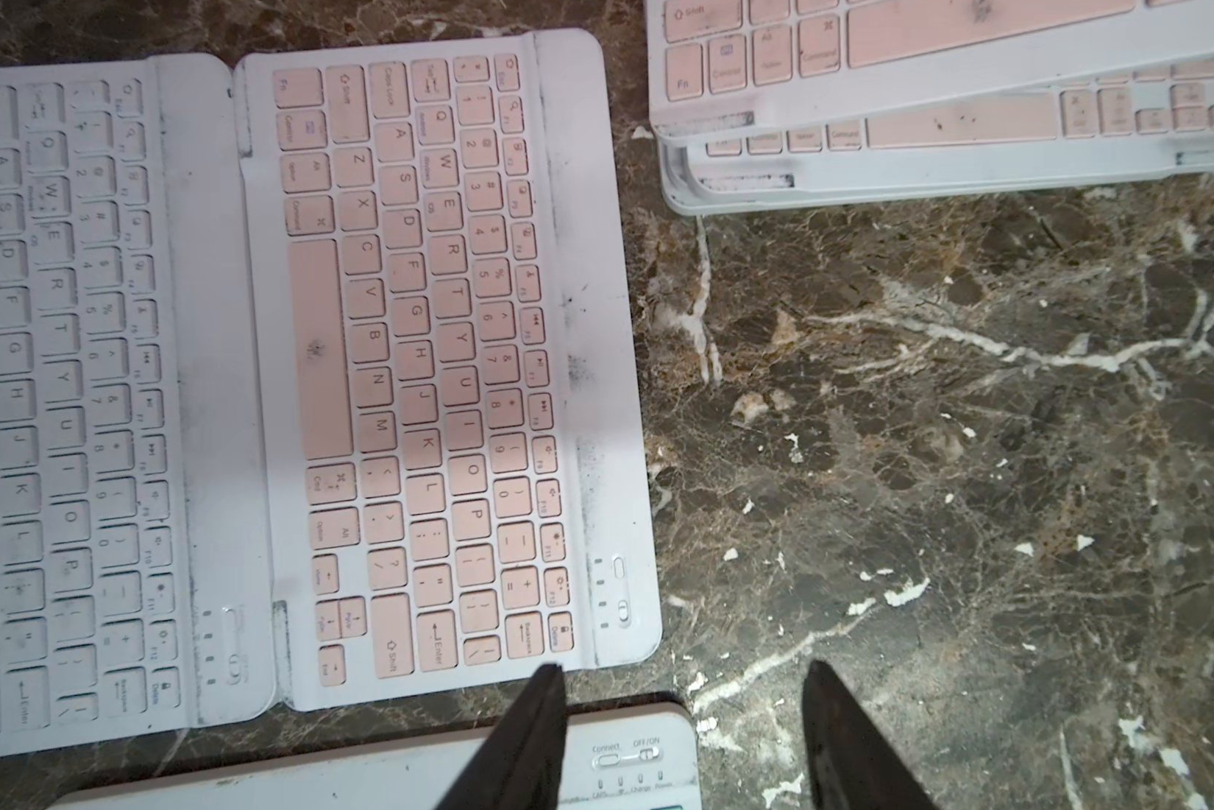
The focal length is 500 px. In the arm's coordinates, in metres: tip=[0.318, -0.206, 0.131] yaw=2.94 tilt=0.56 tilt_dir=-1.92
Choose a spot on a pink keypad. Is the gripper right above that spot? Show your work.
Pink keypad: at (444, 361)
Spot straight below the gripper: (655, 564)
Offset right in the picture ≈ -0.088 m
Offset up in the picture ≈ 0.079 m
Picture right, in the arm's axes = (cos(yaw), sin(yaw)) = (cos(2.94), sin(2.94)) = (-0.980, 0.200)
Picture up, in the arm's axes = (-sin(yaw), cos(yaw)) = (-0.200, -0.980)
Move = offset right · picture right + offset up · picture up = -0.088 · (-0.980, 0.200) + 0.079 · (-0.200, -0.980) = (0.070, -0.095) m
New position = tip + move = (0.318, -0.206) + (0.070, -0.095) = (0.388, -0.301) m
Length of the move = √(0.070² + (-0.095)²) = 0.118 m
Lined up (within 0.02 m)? 0.118 ≥ 0.02, so no
